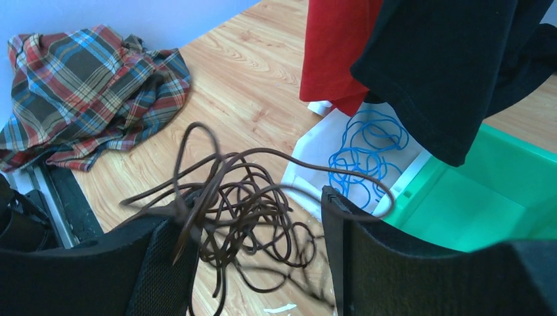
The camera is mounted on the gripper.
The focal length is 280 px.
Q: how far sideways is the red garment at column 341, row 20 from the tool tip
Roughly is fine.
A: About 6 centimetres to the right, I think.
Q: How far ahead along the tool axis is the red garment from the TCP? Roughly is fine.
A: The red garment is 16 centimetres ahead.
